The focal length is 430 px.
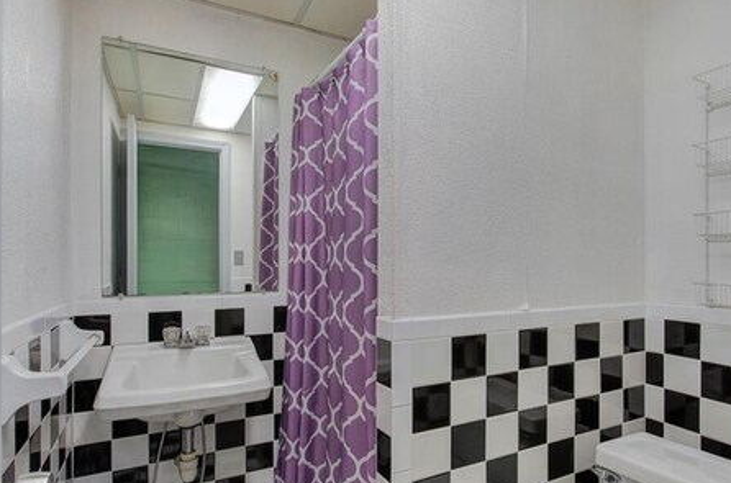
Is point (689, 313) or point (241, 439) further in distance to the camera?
point (241, 439)

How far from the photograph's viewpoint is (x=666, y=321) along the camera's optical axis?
1.28m

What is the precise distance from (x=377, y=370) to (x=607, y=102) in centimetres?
110

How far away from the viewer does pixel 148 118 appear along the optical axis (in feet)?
5.85

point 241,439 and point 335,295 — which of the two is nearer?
point 335,295

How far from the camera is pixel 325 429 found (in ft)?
4.87

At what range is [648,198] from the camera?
1.37 metres

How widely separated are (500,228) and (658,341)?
2.35 feet

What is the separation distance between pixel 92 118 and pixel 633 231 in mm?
1900

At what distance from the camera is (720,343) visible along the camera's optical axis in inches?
44.7

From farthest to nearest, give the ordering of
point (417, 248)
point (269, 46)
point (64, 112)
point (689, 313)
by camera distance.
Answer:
1. point (269, 46)
2. point (64, 112)
3. point (689, 313)
4. point (417, 248)

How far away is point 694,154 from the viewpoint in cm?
125

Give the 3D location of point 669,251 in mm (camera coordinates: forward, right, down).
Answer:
(1300, 990, 33)

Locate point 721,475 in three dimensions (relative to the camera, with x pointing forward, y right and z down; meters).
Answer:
(0.92, 0.85, 0.56)

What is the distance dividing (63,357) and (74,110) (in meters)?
0.87

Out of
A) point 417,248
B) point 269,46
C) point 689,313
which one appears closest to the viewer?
point 417,248

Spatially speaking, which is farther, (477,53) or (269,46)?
(269,46)

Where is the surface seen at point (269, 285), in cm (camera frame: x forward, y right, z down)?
(183, -39, 19)

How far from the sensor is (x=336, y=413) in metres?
1.37

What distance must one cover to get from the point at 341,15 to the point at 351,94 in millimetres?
761

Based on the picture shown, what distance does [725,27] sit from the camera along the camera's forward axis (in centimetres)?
120

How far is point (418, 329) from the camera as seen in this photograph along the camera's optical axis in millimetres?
994

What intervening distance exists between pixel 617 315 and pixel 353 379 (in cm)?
85
